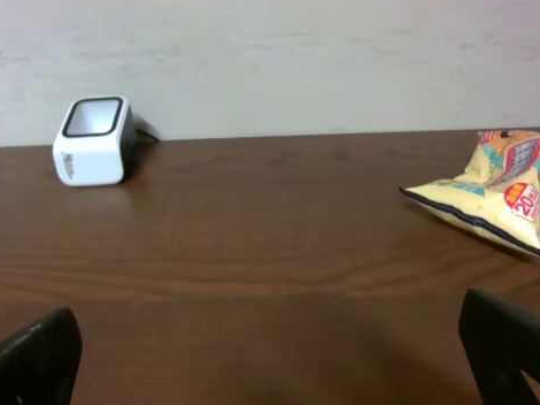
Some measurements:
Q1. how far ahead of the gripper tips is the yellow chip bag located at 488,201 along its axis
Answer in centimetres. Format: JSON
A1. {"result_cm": 23.6}

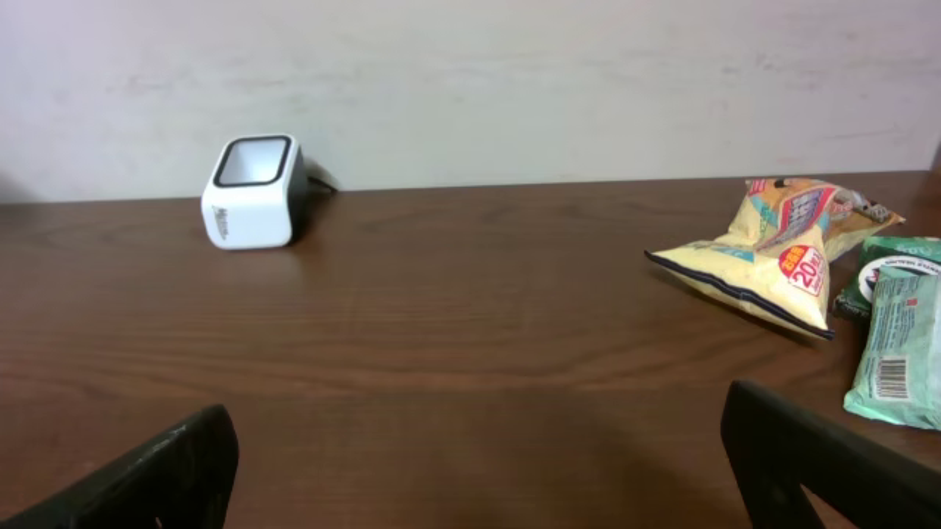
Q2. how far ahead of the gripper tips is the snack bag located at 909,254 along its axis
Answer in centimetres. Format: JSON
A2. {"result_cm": 25.2}

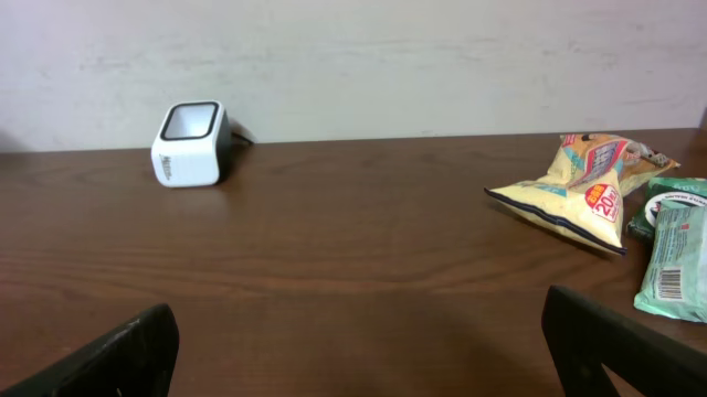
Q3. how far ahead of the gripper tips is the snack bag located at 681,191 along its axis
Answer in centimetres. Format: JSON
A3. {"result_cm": 25.3}

